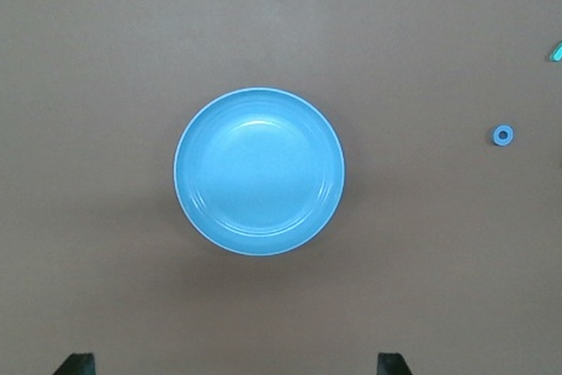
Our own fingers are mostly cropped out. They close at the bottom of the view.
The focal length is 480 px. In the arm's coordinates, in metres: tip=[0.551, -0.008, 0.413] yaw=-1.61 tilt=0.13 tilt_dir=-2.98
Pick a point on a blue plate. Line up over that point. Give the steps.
Blue plate: pixel (259, 153)
Where the gripper would land: (249, 161)
Gap right in the picture: about 0.012 m
Gap up in the picture: about 0.009 m
Picture right, in the arm's axes = (cos(yaw), sin(yaw)) = (cos(-1.61), sin(-1.61)) = (-0.039, -0.999)
Picture up, in the arm's axes = (-sin(yaw), cos(yaw)) = (0.999, -0.039)
Move = gap right * picture right + gap up * picture up = 0.012 * (-0.039, -0.999) + 0.009 * (0.999, -0.039) = (0.009, -0.012) m
Goal = tip + move = (0.551, -0.008) + (0.009, -0.012) = (0.560, -0.020) m
Distance to move = sqrt(0.009^2 + (-0.012)^2) = 0.015 m
Lined up to begin with (within 0.02 m)? 0.015 < 0.02, so yes
